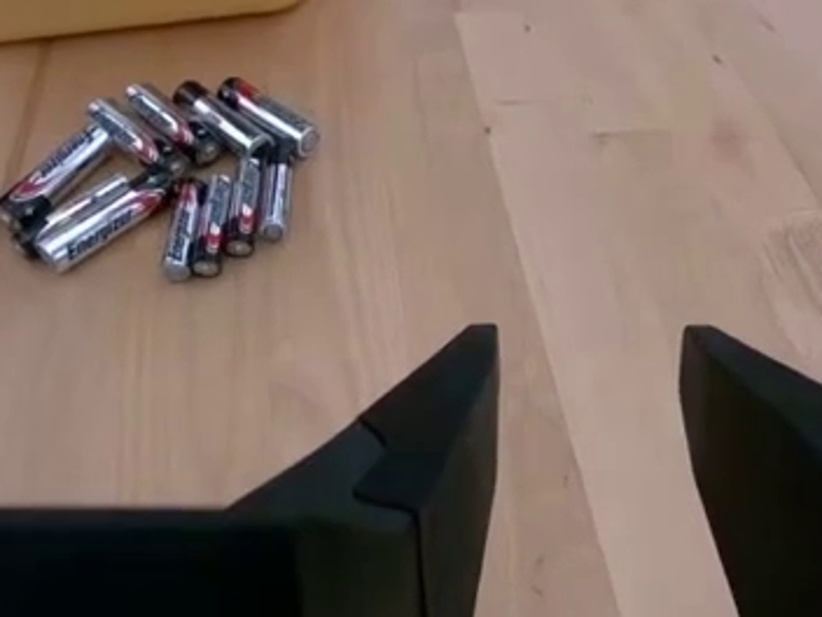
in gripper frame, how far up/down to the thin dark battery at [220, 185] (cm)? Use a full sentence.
In the tool frame, the vertical correction needed to align with the thin dark battery at [220, 185] is 3.1 centimetres down.
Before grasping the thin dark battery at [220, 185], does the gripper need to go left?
Yes
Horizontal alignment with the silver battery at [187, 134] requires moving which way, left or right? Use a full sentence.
Relative to the end effector, the silver battery at [187, 134] falls on the left.
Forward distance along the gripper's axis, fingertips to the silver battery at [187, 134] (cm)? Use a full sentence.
Looking down the gripper's axis, the fingertips are behind the silver battery at [187, 134] by 19.7 centimetres.
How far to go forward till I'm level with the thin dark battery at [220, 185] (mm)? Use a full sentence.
The along-axis distance from the fingertips to the thin dark battery at [220, 185] works out to 177 millimetres.
